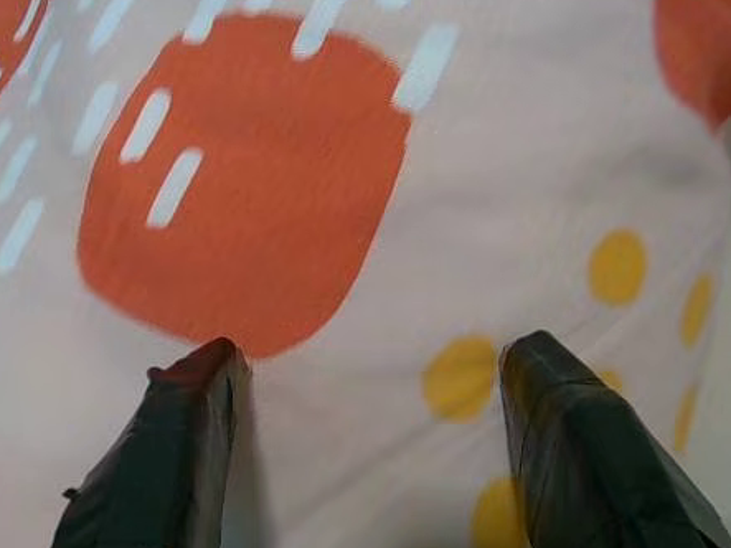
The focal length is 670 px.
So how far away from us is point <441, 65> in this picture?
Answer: 4.7 inches
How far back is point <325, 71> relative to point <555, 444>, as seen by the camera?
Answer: 1.5 inches
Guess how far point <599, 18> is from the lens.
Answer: 4.9 inches
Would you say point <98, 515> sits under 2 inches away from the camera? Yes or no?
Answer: No
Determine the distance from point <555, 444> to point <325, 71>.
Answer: 3.0 inches
